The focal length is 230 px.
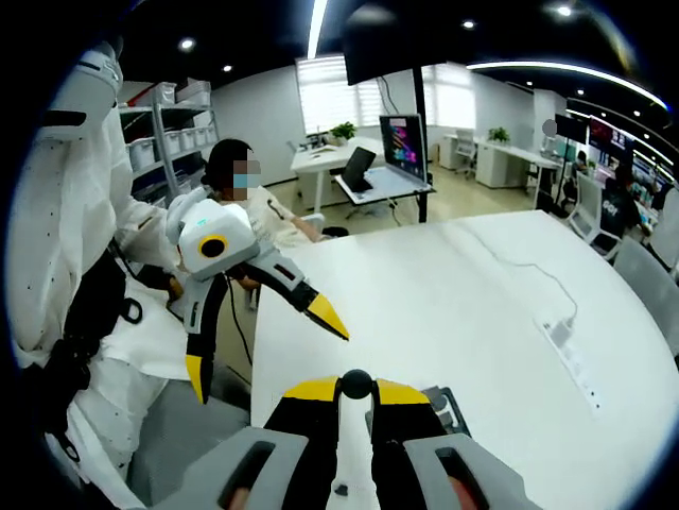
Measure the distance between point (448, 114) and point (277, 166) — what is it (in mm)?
3703

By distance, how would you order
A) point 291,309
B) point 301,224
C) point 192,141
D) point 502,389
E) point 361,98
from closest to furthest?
point 502,389
point 291,309
point 301,224
point 192,141
point 361,98

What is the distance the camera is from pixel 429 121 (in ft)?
12.101

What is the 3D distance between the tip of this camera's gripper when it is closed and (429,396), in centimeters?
19.8

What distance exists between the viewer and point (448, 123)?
3.704 metres

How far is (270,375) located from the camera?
13.80 inches

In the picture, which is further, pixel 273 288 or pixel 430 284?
pixel 430 284

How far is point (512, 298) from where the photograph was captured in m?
0.416

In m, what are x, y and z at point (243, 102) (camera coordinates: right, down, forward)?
(-1.953, -3.089, 2.953)

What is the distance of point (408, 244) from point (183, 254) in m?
0.557

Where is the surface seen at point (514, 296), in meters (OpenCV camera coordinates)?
(0.378, 0.061, 0.417)

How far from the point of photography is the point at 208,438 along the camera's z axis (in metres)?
0.213

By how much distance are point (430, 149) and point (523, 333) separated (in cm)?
480.4

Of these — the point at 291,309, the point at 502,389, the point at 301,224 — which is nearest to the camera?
the point at 502,389

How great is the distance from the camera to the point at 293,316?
1.501 feet

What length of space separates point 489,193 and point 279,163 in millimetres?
3753

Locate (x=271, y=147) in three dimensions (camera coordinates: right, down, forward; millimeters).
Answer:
(-1478, -2321, 3613)

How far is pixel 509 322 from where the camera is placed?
37.0 cm

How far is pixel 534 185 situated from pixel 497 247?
3.890 m

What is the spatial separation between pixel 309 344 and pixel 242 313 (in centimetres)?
125.7

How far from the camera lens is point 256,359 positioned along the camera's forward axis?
0.378 meters

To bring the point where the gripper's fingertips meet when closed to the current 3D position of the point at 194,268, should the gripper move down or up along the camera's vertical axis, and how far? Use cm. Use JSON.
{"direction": "up", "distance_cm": 6.4}

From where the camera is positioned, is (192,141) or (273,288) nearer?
(273,288)

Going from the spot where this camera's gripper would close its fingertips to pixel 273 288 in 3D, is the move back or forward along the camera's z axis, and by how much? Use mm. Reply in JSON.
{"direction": "forward", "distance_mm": 96}

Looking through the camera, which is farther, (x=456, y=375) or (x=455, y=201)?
(x=455, y=201)

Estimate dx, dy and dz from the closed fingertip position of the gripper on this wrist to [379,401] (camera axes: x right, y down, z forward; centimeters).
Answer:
(0.8, -0.7, -4.3)

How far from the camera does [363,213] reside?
2531 millimetres
